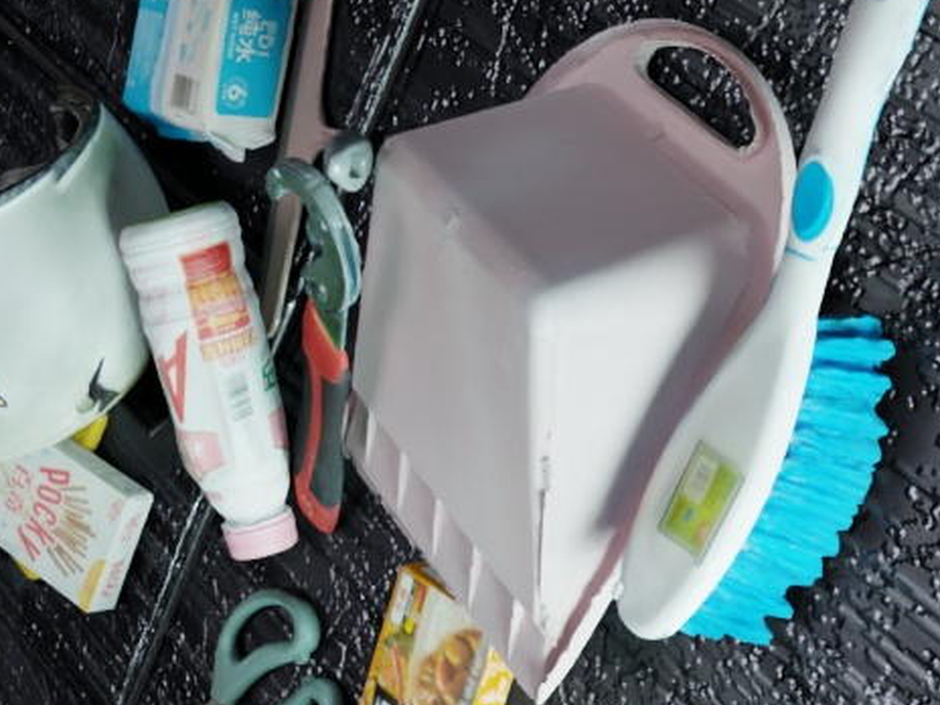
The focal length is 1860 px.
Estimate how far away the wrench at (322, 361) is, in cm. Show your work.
Edges: (301, 160), (334, 529)
Actual span across the line of sight ≈ 18.8 cm
Span in the image = √((334 − 301)² + (529 − 160)²) = 370 px
Depth = focal length × actual span ÷ span in the image = 1860 × 18.8 ÷ 370 = 94.5 cm
